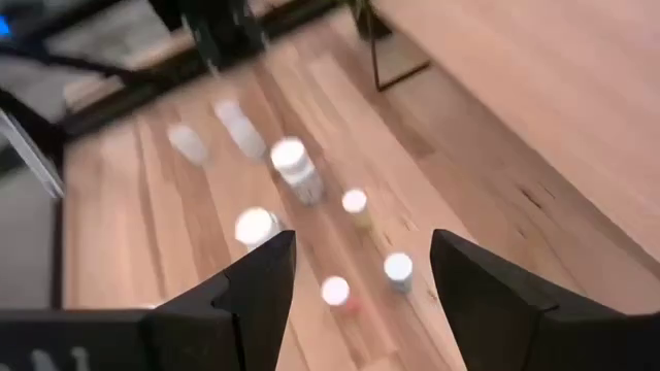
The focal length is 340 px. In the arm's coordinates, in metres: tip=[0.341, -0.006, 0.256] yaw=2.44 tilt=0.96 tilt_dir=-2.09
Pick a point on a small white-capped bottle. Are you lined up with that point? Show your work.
Small white-capped bottle: pixel (292, 161)
Going straight down, the gripper lands at: (411, 352)
Error right in the image ≈ -0.103 m
Error up in the image ≈ 0.185 m
Image right, in the arm's axes = (cos(yaw), sin(yaw)) = (cos(2.44), sin(2.44)) = (-0.764, 0.645)
Image up, in the arm's axes = (-sin(yaw), cos(yaw)) = (-0.645, -0.764)
Move = error right * image right + error up * image up = -0.103 * (-0.764, 0.645) + 0.185 * (-0.645, -0.764) = (-0.041, -0.208) m
Goal = tip + move = (0.341, -0.006) + (-0.041, -0.208) = (0.300, -0.214) m
Length of the move = sqrt((-0.041)^2 + (-0.208)^2) = 0.212 m
Lined up (within 0.02 m)? 0.212 >= 0.02, so no
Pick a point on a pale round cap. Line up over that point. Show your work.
Pale round cap: pixel (335, 290)
Going straight down, the gripper lands at: (411, 352)
Error right in the image ≈ -0.062 m
Error up in the image ≈ 0.048 m
Image right, in the arm's axes = (cos(yaw), sin(yaw)) = (cos(2.44), sin(2.44)) = (-0.764, 0.645)
Image up, in the arm's axes = (-sin(yaw), cos(yaw)) = (-0.645, -0.764)
Move = error right * image right + error up * image up = -0.062 * (-0.764, 0.645) + 0.048 * (-0.645, -0.764) = (0.016, -0.077) m
Goal = tip + move = (0.341, -0.006) + (0.016, -0.077) = (0.357, -0.083) m
Length of the move = sqrt(0.016^2 + (-0.077)^2) = 0.079 m
Lined up before the move (within 0.02 m)? 0.079 >= 0.02, so no
